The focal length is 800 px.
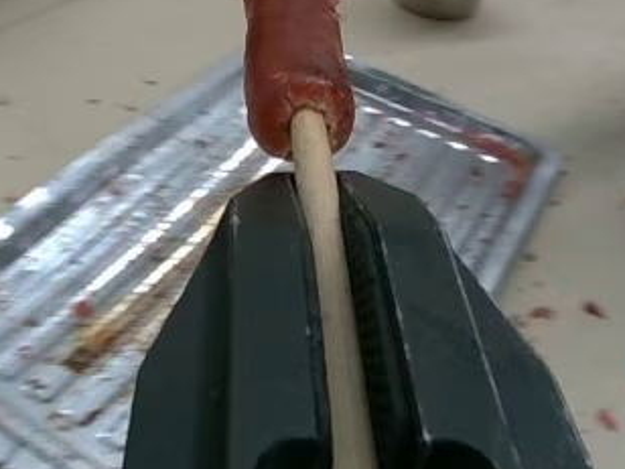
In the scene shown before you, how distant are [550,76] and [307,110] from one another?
322 millimetres

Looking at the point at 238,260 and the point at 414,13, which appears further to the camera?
the point at 414,13

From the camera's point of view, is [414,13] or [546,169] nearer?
[546,169]

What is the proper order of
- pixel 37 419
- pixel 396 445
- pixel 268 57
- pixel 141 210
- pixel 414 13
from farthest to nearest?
pixel 414 13
pixel 141 210
pixel 37 419
pixel 268 57
pixel 396 445

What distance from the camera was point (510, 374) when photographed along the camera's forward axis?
0.069 meters

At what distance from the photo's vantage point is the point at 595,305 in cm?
27.7

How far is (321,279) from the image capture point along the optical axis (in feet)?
0.262

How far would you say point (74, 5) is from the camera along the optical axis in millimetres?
408

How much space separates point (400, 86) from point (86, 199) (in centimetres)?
15.2

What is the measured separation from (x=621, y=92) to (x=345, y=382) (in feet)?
1.219

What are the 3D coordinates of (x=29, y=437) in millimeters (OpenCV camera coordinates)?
(-70, 50, 200)

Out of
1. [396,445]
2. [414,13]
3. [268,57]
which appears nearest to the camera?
[396,445]

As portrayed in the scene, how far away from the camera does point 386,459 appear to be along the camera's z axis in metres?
0.067

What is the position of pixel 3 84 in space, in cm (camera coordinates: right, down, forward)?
(-13.6, -6.6, 34.0)

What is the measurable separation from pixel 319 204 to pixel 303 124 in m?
0.021

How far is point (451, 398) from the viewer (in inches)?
2.55

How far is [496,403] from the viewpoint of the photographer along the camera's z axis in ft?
0.215

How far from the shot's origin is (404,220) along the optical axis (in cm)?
8.2

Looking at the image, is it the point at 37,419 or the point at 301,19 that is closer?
the point at 301,19

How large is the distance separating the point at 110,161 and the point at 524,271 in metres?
0.152

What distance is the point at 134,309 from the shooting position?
241 millimetres

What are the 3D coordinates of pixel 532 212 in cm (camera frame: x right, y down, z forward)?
(8.1, -0.9, 30.3)

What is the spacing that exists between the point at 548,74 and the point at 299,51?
31.4cm
